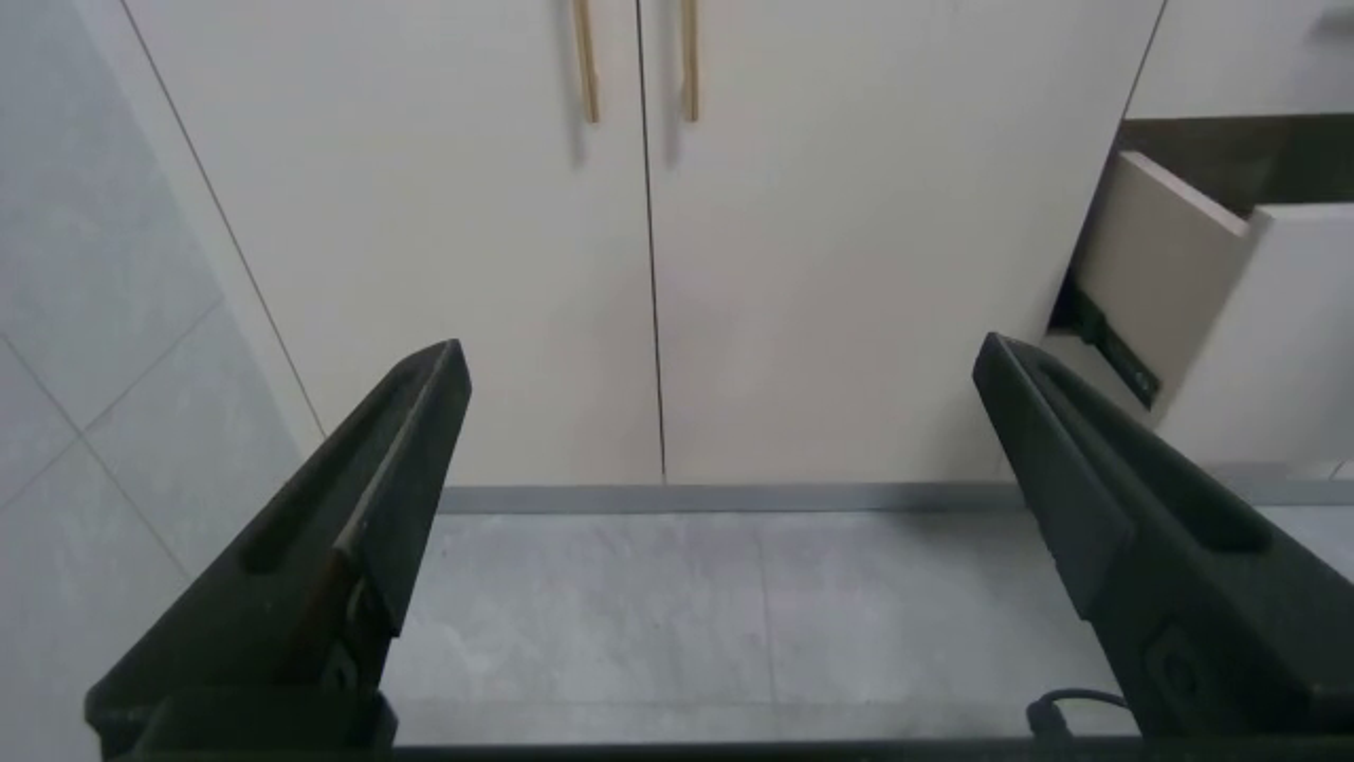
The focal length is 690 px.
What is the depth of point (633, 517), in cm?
95.7
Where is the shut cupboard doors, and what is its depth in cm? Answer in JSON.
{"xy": [849, 233], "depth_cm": 65.9}
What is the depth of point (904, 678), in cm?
78.8
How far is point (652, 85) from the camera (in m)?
0.571
